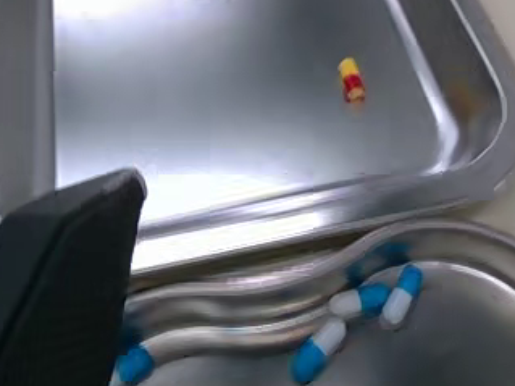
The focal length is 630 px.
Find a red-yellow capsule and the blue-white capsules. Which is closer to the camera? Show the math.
Red-yellow capsule: at (351, 81), depth ~ 26.4 cm
Blue-white capsules: at (354, 302), depth ~ 20.8 cm
Depths: 20.8 < 26.4
Closer: blue-white capsules
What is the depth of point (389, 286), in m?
0.21
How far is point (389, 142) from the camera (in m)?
0.26
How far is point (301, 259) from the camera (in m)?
0.20
